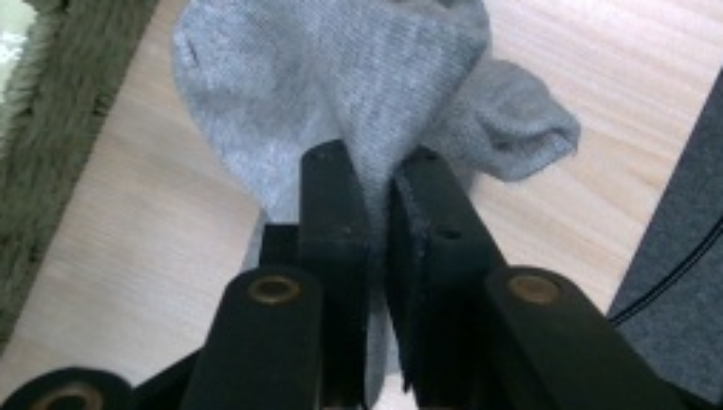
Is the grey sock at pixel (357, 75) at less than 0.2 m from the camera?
yes

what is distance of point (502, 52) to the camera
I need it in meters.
Point (502, 52) sits about 0.216 m away.

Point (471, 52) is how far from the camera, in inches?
Approximately 4.1 in.

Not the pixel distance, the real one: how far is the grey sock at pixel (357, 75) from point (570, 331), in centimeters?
I'd say 6.3 cm.

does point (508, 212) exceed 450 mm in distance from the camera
no

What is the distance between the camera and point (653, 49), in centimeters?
Depth: 21.8 cm.

